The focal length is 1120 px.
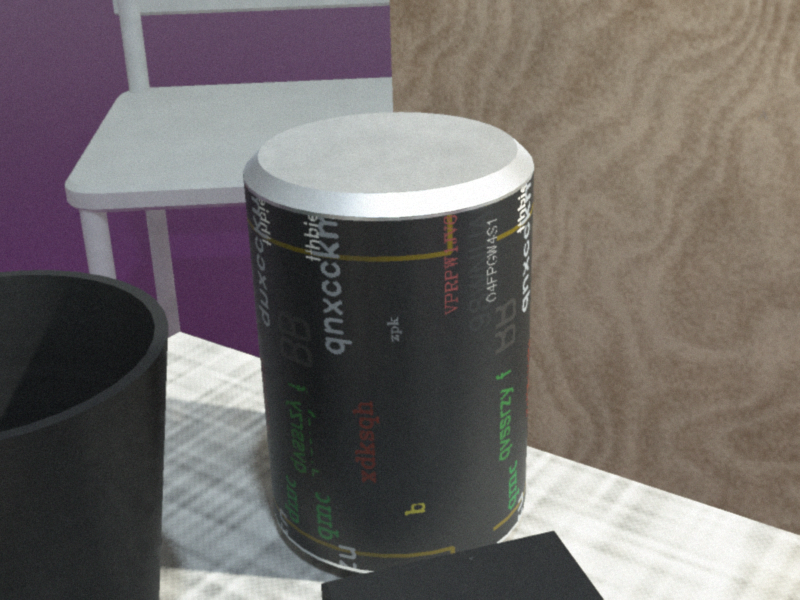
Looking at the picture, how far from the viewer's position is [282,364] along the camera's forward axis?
0.931 ft

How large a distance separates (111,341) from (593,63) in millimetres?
277

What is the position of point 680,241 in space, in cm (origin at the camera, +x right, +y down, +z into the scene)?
(12.2, -2.5, 48.6)

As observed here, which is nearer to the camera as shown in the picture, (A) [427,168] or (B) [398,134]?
(A) [427,168]

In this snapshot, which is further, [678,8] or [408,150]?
[678,8]

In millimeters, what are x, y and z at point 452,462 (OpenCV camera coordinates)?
(13, 41, 285)

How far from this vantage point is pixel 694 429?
518mm

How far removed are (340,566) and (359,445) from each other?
41mm

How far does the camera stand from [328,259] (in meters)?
0.26

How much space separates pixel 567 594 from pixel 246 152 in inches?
44.90

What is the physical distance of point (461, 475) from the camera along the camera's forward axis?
11.34 inches

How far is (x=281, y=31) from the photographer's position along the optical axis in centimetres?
402.9

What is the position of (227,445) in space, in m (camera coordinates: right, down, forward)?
(-0.056, 0.047, 0.363)

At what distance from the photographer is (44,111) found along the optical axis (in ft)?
10.37

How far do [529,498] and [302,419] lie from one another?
84 millimetres

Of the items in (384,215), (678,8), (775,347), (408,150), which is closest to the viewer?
(384,215)

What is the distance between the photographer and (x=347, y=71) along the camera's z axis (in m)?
3.48

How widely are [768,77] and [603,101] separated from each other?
72 millimetres

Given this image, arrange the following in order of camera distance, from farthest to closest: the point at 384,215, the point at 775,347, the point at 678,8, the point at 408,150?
the point at 775,347 → the point at 678,8 → the point at 408,150 → the point at 384,215

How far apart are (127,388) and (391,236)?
0.224 feet

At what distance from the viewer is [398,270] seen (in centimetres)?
25.8

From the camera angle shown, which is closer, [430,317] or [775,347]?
[430,317]

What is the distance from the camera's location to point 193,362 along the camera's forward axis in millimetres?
415
